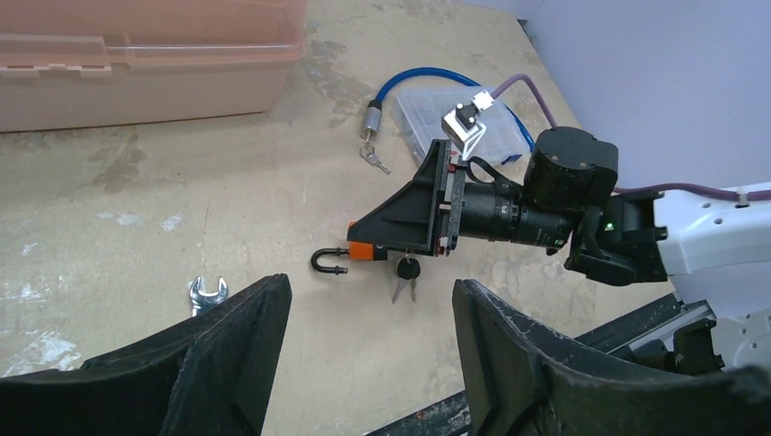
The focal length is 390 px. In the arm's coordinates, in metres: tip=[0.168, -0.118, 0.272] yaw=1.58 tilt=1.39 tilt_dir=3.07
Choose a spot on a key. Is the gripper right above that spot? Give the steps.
Key: pixel (408, 268)
Going straight down, the gripper lands at: (265, 382)
Gap right in the image ≈ 0.144 m
Gap up in the image ≈ 0.135 m
Image right, in the arm's axes = (cos(yaw), sin(yaw)) = (cos(1.58), sin(1.58)) = (-0.009, 1.000)
Image up, in the arm's axes = (-sin(yaw), cos(yaw)) = (-1.000, -0.009)
Move = gap right × image right + gap up × image up = 0.144 × (-0.009, 1.000) + 0.135 × (-1.000, -0.009) = (-0.136, 0.143) m
New position = tip + move = (0.168, -0.118) + (-0.136, 0.143) = (0.032, 0.025) m
Length of the move = √((-0.136)² + 0.143²) = 0.197 m
Lined up (within 0.02 m)? 0.197 ≥ 0.02, so no
